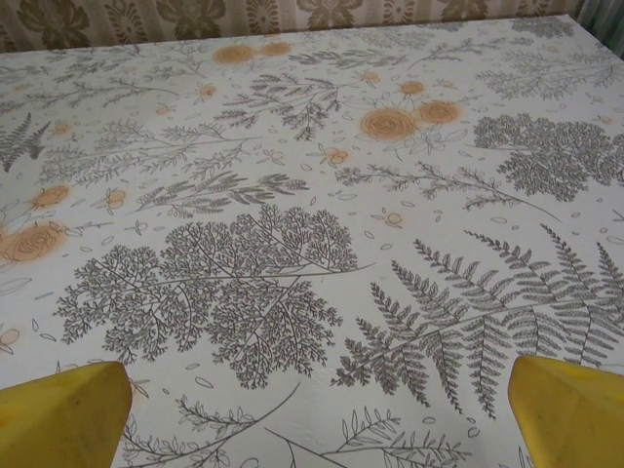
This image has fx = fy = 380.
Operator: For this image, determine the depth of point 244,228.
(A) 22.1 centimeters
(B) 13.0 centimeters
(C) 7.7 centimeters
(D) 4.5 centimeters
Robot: (A) 22.1 centimeters
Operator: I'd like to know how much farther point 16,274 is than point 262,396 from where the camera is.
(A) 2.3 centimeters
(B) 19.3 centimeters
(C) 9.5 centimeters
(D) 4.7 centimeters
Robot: (D) 4.7 centimeters
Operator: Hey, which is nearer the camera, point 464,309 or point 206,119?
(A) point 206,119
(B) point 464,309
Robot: (B) point 464,309
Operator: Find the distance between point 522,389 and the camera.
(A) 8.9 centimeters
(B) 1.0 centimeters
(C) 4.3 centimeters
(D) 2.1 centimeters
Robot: (A) 8.9 centimeters
